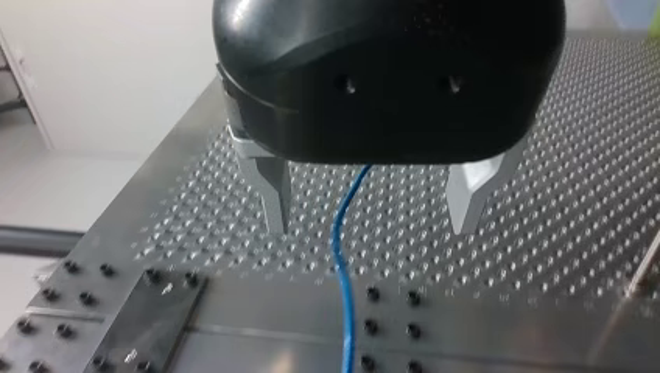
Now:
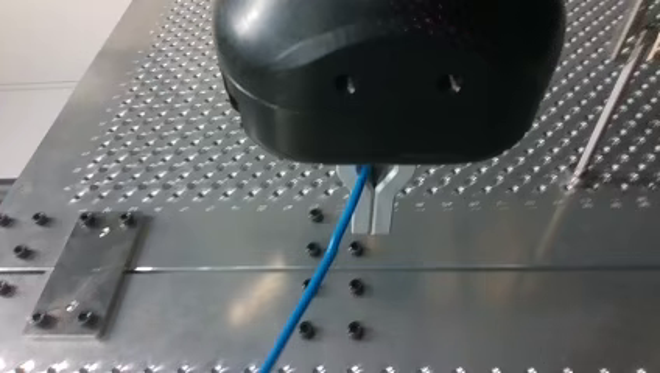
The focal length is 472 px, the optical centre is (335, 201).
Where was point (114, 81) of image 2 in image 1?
[184, 155]
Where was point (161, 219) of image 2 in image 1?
[221, 282]
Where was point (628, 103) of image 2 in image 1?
out of view
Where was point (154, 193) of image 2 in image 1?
[217, 257]
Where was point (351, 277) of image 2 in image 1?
[408, 359]
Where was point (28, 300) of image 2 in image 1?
[89, 345]
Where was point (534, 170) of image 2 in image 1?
[590, 274]
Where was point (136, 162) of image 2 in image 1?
[201, 227]
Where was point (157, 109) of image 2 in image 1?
[224, 182]
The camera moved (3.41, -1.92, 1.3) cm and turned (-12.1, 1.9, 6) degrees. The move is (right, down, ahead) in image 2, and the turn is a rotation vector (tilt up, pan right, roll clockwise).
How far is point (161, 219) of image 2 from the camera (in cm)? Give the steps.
Same point in image 1: (221, 282)
Lens distortion: small
Without the rotation = (221, 282) rotated by (12.1, -1.9, -6) degrees = (210, 194)
Parallax in x = 210 − 161 = 49 px
Pixels from centre = 210 − 335 = -125 px
Depth = (focal length × move right − pixels from centre × move ahead) / parallax = (472 × 3.41 − (-125) × 1.3) / 49 = (1609.52 − (-162.5)) / 49 = 1772.02 / 49 = 36.2 cm
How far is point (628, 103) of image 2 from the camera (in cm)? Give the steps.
Same point in image 1: out of view, so can't triangulate
Estimated depth ≈ 41.5 cm
